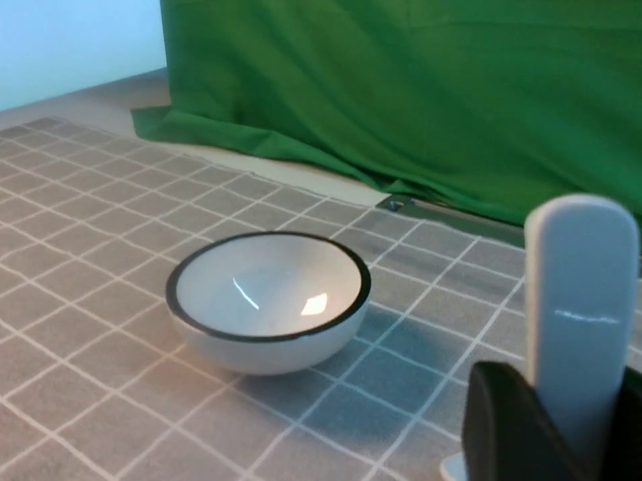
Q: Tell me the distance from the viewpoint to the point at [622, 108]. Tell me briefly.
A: Roughly 42.7 centimetres.
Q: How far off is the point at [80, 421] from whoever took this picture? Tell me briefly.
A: 31.7 centimetres.
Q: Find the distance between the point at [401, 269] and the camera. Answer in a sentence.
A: I'd estimate 44.2 centimetres.
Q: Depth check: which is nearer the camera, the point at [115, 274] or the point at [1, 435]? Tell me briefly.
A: The point at [1, 435], it seems.
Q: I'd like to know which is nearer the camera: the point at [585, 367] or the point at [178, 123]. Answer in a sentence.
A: The point at [585, 367] is closer.
